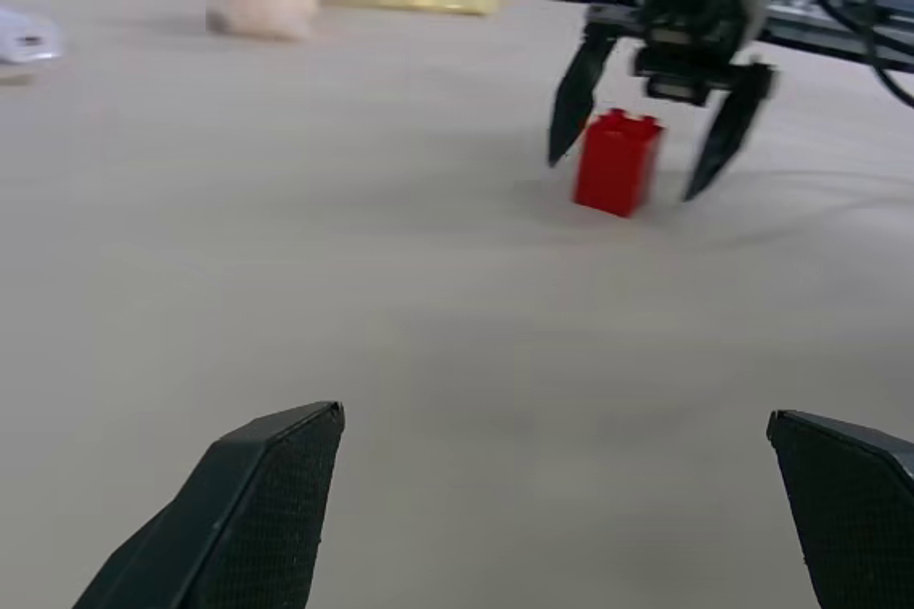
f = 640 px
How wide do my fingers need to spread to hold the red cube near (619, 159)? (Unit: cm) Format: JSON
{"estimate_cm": 3.7}

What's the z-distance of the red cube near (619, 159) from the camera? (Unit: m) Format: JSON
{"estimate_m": 0.302}

